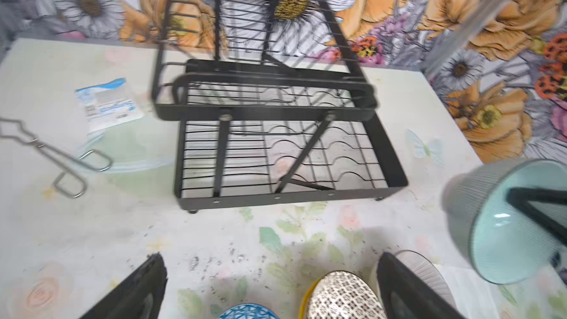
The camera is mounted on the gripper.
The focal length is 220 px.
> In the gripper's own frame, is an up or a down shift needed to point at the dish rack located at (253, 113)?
up
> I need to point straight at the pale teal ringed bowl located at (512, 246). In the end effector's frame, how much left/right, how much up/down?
238 mm to the right / 92 mm down
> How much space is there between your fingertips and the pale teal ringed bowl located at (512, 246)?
268 mm
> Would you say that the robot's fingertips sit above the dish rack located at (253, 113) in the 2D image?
no
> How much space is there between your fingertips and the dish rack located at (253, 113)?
119 mm
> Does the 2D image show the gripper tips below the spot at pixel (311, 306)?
no
